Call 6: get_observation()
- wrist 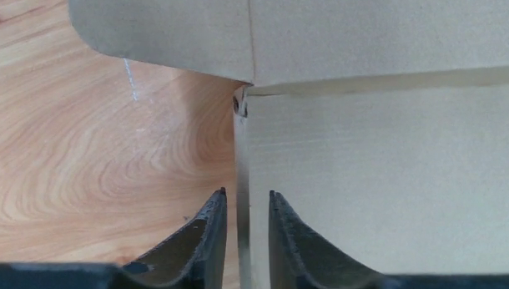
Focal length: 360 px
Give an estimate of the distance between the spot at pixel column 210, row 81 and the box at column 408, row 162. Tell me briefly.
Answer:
About 4.7 inches, straight-line.
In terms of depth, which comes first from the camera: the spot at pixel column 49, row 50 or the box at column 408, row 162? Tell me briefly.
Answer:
The spot at pixel column 49, row 50.
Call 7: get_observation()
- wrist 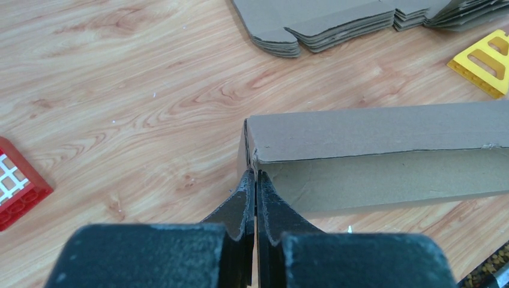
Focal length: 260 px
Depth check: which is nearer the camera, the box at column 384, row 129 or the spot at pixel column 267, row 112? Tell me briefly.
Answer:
The box at column 384, row 129, it seems.
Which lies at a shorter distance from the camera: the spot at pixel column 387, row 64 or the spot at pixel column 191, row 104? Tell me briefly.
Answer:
Closer: the spot at pixel column 191, row 104
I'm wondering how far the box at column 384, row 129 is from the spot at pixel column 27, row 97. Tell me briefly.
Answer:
About 17.1 inches.
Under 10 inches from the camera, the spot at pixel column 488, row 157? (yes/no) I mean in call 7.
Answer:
Yes
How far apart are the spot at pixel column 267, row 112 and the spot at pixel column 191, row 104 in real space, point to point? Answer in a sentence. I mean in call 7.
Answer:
It's about 4.2 inches.
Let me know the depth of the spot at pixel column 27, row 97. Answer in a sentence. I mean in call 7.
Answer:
I'd say 13.6 inches.
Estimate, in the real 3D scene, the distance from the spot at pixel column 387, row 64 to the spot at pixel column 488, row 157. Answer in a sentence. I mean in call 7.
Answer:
It comes to 12.0 inches.
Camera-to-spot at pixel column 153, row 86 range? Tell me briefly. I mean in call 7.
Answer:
Maybe 14.5 inches.
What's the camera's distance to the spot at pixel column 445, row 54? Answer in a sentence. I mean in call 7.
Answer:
It's 17.3 inches away.
